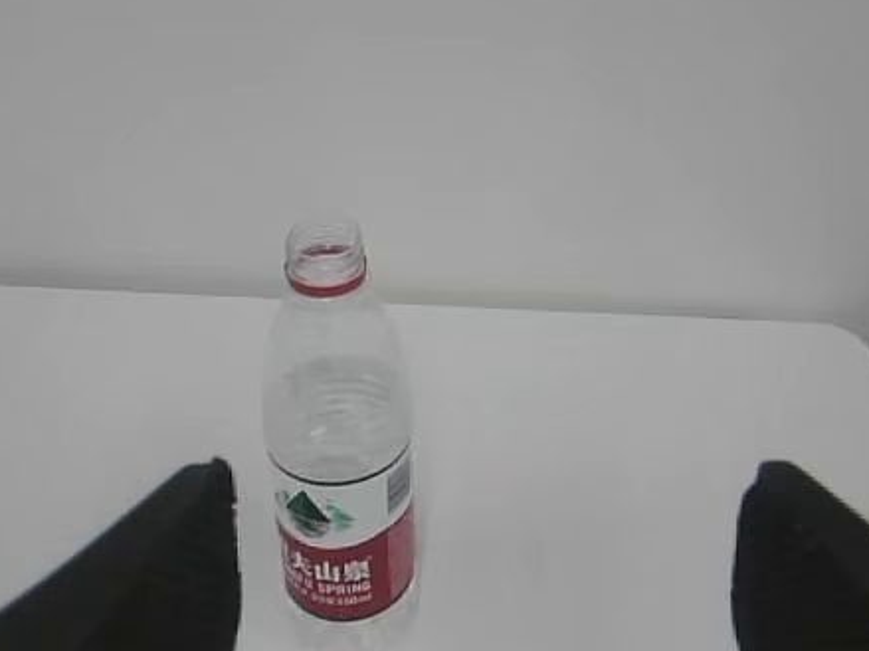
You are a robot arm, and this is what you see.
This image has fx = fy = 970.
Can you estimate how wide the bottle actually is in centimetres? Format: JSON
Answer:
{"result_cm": 5.9}
